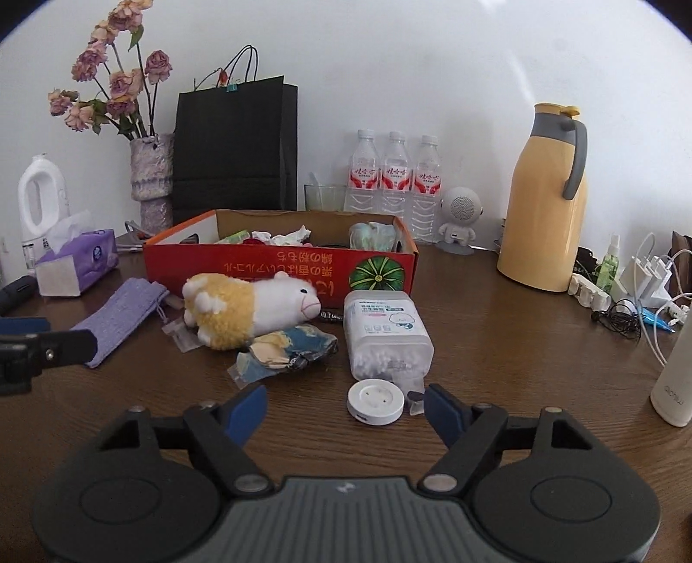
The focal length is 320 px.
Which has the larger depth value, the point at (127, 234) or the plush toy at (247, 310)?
The point at (127, 234) is deeper.
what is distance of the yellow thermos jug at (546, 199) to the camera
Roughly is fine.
Roughly 40 cm from the viewpoint.
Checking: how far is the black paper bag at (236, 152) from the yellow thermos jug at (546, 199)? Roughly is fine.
Just about 54 cm.
